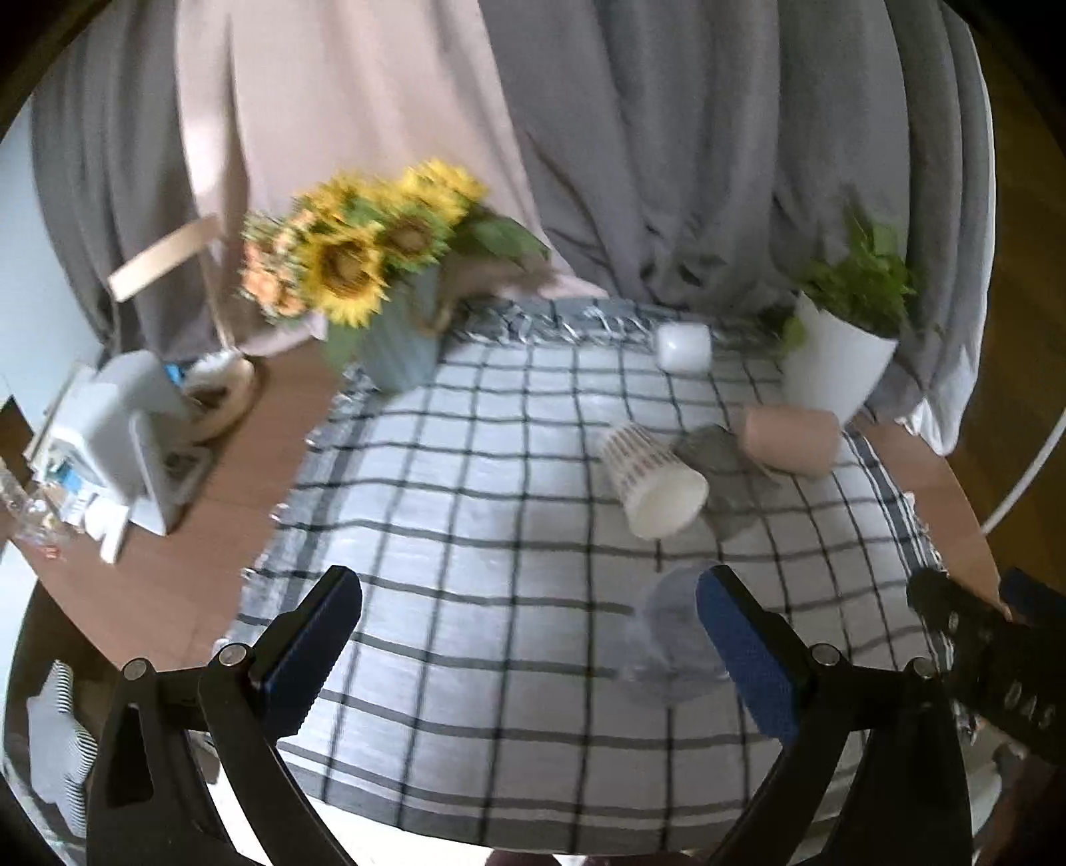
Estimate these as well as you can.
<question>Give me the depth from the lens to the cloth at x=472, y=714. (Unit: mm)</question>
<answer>About 245mm.</answer>
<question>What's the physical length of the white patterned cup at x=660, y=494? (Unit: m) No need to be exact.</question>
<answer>Somewhere around 0.11m.</answer>
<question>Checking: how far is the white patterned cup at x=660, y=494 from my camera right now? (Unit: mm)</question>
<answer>I'd say 310mm.</answer>
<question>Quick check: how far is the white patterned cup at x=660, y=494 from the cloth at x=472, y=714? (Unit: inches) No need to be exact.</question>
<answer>My estimate is 9in.</answer>
